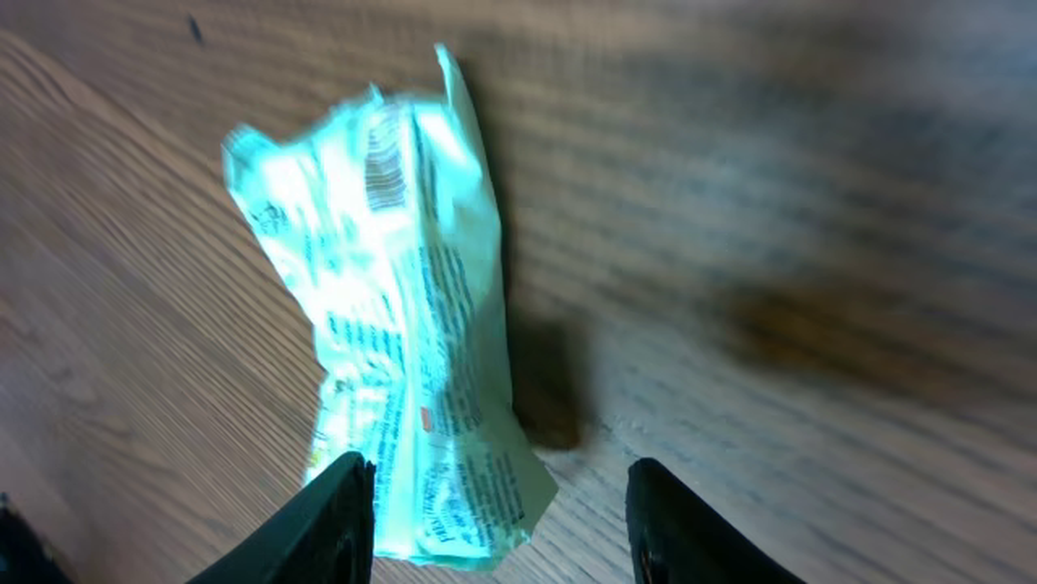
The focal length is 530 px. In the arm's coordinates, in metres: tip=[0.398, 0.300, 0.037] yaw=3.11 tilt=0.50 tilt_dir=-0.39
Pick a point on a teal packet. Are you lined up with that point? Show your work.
Teal packet: at (365, 201)
Where the gripper would land: (592, 390)
Gap right in the picture ~ -0.046 m
Gap up in the picture ~ 0.047 m
Picture right, in the arm's axes = (cos(yaw), sin(yaw)) = (cos(3.11), sin(3.11)) = (-1.000, 0.032)
Picture up, in the arm's axes = (-sin(yaw), cos(yaw)) = (-0.032, -1.000)
Move = gap right * picture right + gap up * picture up = -0.046 * (-1.000, 0.032) + 0.047 * (-0.032, -1.000) = (0.044, -0.048) m
Target = tip + move = (0.398, 0.300) + (0.044, -0.048) = (0.442, 0.252) m
Distance to move = sqrt(0.044**2 + (-0.048)**2) = 0.065 m
Lined up (within 0.02 m)? 0.065 >= 0.02, so no
